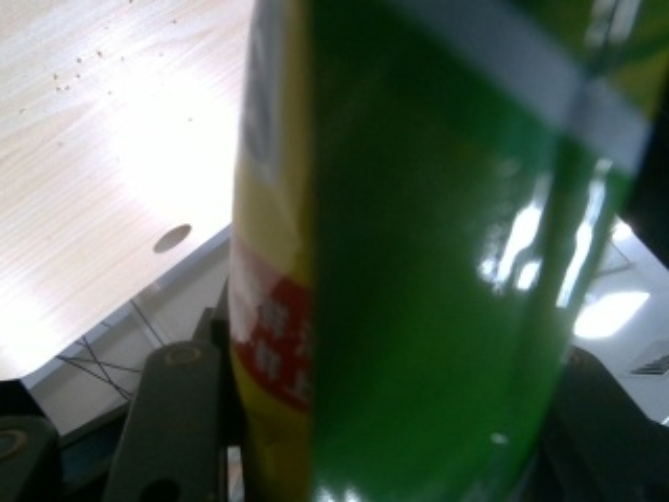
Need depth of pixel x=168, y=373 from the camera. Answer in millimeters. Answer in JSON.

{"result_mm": 70}

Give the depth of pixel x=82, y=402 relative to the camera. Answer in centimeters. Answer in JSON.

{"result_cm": 112.8}

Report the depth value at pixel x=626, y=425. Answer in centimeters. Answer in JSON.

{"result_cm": 6.5}

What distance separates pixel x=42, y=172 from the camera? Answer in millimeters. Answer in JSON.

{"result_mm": 234}

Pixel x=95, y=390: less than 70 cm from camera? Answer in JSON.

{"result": false}

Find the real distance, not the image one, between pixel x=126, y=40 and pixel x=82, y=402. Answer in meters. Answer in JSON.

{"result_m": 1.178}

